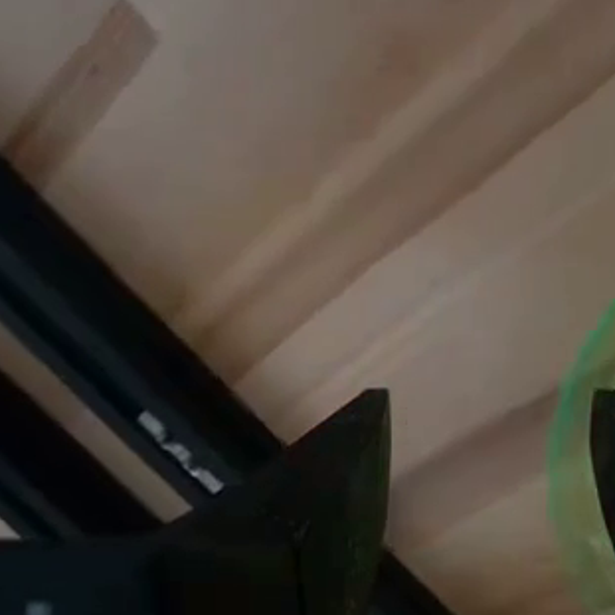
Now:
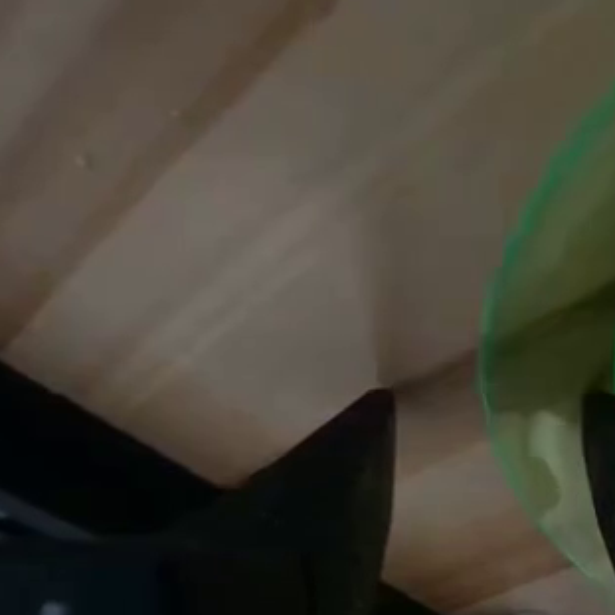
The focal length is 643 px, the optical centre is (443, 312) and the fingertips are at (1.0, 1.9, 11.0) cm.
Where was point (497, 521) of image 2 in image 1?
[553, 552]
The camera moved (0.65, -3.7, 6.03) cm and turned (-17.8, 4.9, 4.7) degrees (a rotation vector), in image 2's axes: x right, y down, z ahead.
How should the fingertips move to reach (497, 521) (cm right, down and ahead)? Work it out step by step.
Match in image 1: (553, 552)
Lens distortion: small
Corrected for the turn = (553, 552) rotated by (17.8, -4.9, -4.7) degrees = (502, 334)
Shift in y = 334 - 521 = -187 px
Pixels from centre = 334 - 312 = 22 px
Depth = (focal length * move down - pixels from centre * move ahead) / shift = (643 * (-3.7) - 22 * 6.03) / (-187) = (-2379.1 - 132.66) / (-187) = -2511.76 / (-187) = 13.4 cm
Right of the camera = (x - centre x) * depth / focal length = (497 - 443) * 13.4 / 643 = 1.1 cm
Down from the camera = (y - centre y) * depth / focal length = (521 - 312) * 13.4 / 643 = 4.4 cm
From the fingertips = (right, down, depth) - fingertips = (1.1, 4.4, 13.4) - (1.0, 1.9, 11.0) = (0.1, 2.5, 2.4) cm
Between the fingers? no
